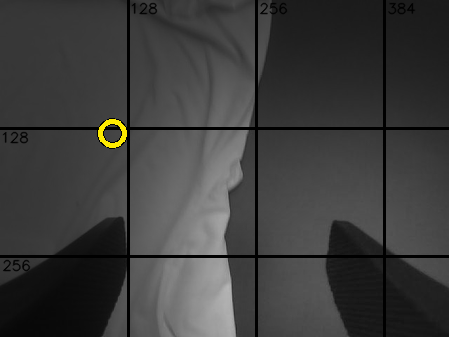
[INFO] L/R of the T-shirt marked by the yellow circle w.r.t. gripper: left
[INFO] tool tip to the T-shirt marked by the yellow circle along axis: 11.4 in
